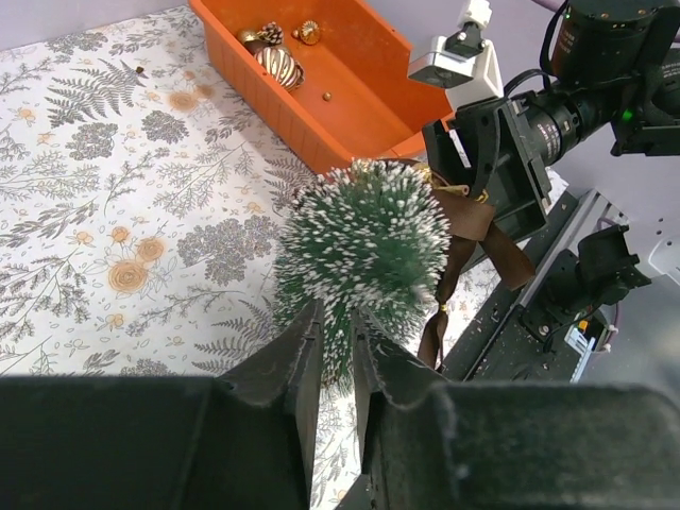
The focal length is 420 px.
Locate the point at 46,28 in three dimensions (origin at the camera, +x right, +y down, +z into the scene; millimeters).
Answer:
(-410, -321, 570)

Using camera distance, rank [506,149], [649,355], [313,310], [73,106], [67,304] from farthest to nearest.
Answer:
[649,355]
[73,106]
[67,304]
[506,149]
[313,310]

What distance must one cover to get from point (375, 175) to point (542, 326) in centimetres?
51.6

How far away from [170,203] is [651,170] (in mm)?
828

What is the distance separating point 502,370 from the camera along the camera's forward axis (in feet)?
1.844

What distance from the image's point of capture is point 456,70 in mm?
303

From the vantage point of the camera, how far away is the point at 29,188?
47.3 centimetres

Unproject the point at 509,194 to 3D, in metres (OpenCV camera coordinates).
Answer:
(0.127, -0.048, 0.311)

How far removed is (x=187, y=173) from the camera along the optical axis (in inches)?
21.65

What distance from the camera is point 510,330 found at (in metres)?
0.597

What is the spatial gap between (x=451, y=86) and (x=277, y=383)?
31.6 cm

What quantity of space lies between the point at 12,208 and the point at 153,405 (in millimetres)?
555

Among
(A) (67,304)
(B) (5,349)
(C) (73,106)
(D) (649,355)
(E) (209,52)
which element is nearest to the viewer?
(B) (5,349)

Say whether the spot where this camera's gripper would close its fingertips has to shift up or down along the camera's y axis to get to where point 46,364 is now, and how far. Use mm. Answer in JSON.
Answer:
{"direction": "down", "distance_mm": 84}

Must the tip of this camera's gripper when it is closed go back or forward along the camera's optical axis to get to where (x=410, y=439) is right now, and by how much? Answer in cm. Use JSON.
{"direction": "back", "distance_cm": 10.2}

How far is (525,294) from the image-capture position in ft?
2.109

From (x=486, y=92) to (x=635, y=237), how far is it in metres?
0.358

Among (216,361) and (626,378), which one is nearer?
(216,361)

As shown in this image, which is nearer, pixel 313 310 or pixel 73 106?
pixel 313 310

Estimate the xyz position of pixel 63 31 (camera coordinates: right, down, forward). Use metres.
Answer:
(-0.400, -0.327, 0.589)

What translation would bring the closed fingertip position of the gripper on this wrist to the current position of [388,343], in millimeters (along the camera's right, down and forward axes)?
(13, 2, -47)

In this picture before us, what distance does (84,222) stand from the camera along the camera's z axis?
1.558ft

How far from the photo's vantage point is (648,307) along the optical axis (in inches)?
28.38

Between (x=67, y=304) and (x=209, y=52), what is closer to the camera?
(x=67, y=304)

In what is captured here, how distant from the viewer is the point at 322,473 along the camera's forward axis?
431 mm

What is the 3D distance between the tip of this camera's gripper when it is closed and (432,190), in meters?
0.102

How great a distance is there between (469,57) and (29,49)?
600mm
